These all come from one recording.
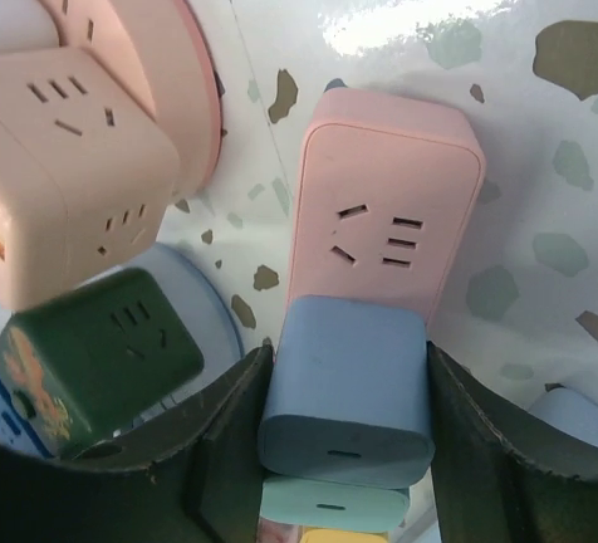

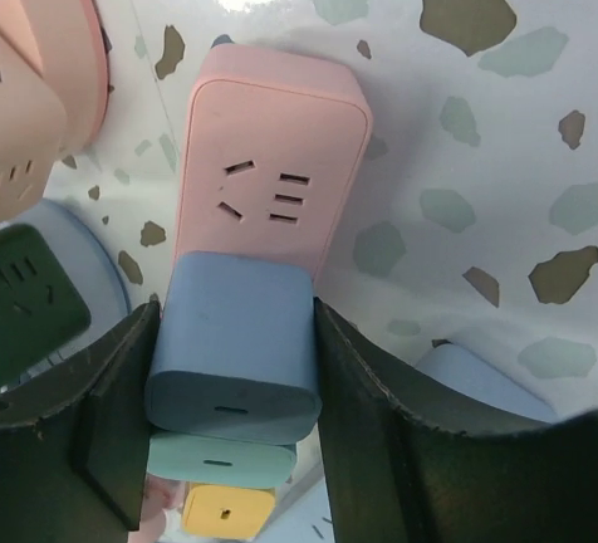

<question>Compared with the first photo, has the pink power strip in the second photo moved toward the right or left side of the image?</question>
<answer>left</answer>
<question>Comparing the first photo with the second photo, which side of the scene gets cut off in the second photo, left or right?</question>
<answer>left</answer>
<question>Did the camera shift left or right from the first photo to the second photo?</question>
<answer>right</answer>
